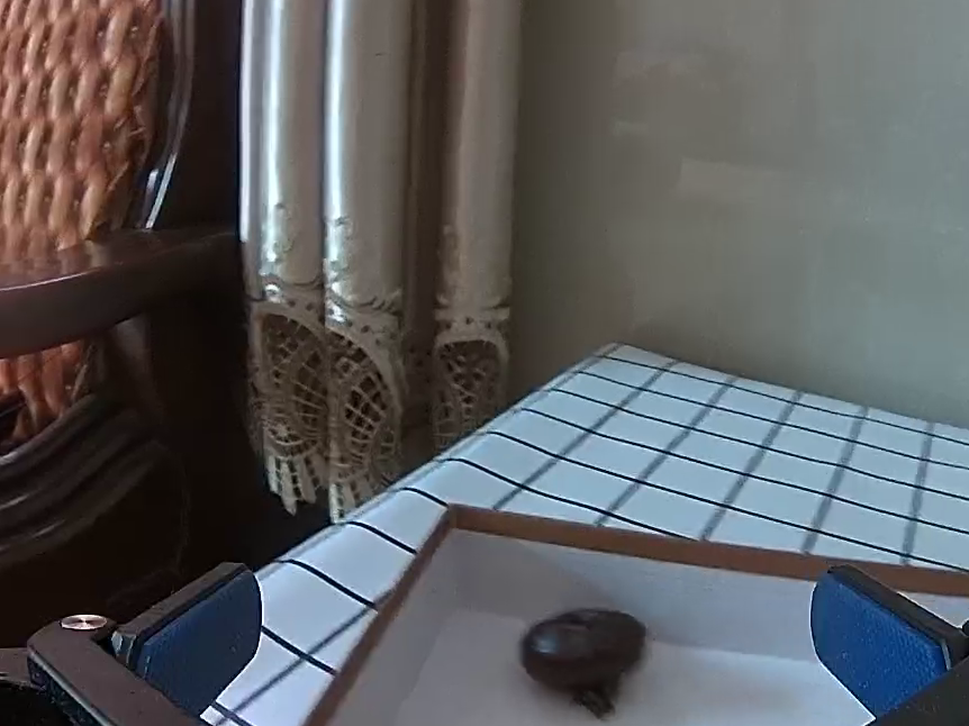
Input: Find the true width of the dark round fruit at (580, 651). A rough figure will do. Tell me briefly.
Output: It's about 3 centimeters across.
